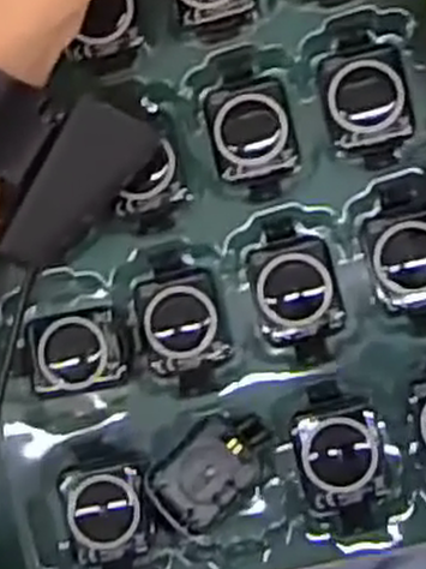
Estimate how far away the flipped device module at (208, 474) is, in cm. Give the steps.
Opposite edges: (258, 420), (167, 518)
True size ≈ 5.1 cm
Size in the image = sqrt((258 - 167)^2 + (518 - 420)^2) = 134 px
Focal length ≈ 930 px
Distance from the camera = focal length * true size / size in the image = 930 * 5.1 / 134 = 35.4 cm
